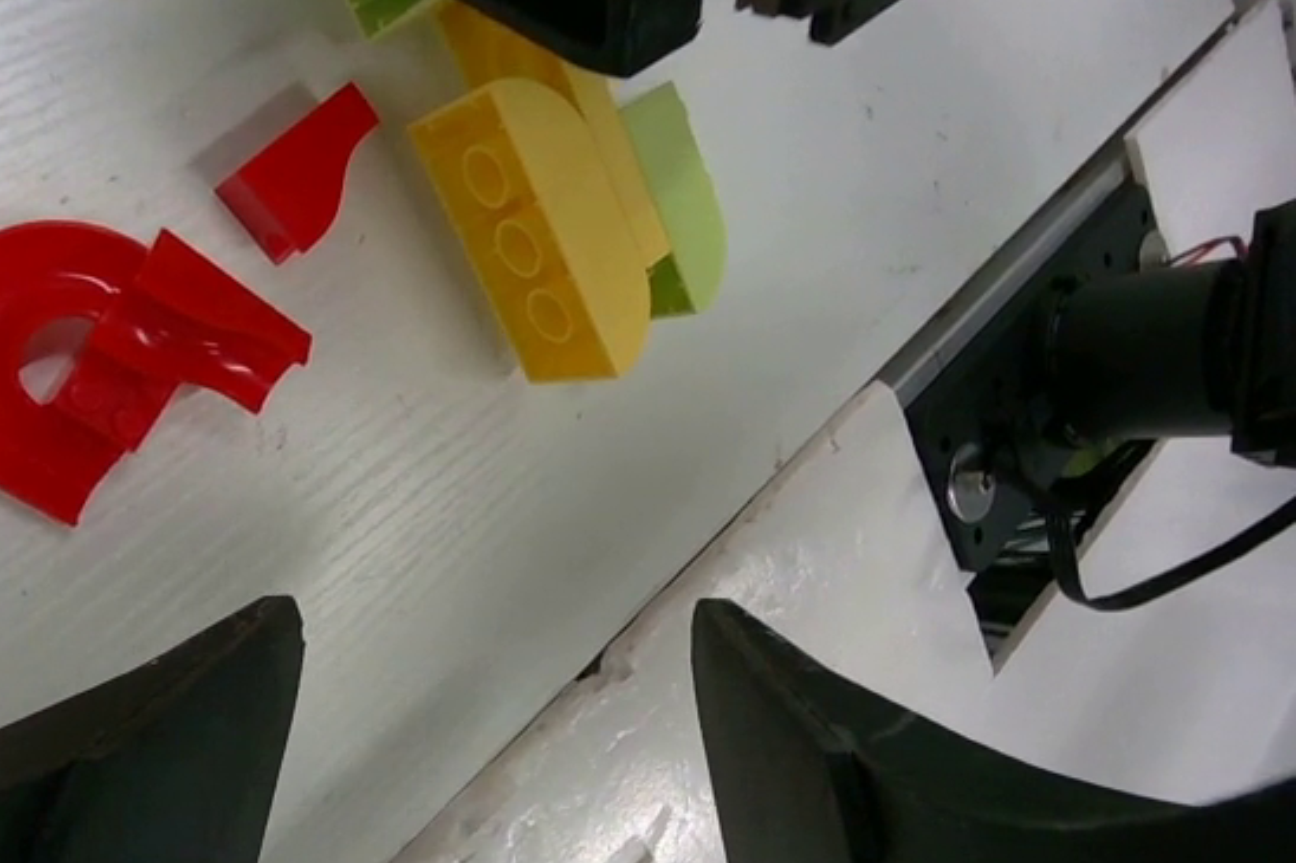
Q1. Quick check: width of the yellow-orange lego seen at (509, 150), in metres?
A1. 0.03

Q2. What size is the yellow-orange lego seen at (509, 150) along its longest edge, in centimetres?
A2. 6

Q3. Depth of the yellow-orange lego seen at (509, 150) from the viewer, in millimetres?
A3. 177

